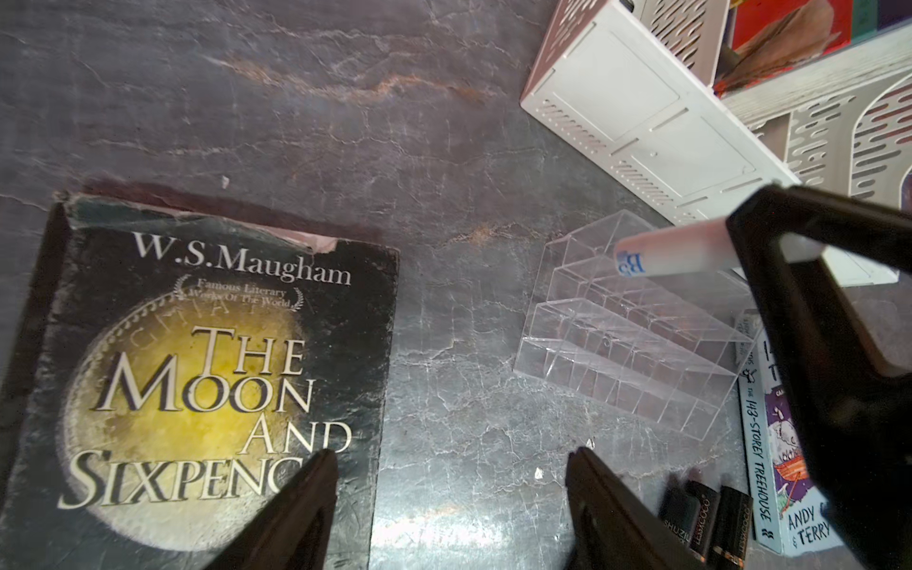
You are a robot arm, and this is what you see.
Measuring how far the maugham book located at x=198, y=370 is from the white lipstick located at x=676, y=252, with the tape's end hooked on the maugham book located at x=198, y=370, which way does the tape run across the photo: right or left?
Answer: right
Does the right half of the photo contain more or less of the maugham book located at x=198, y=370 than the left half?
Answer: less
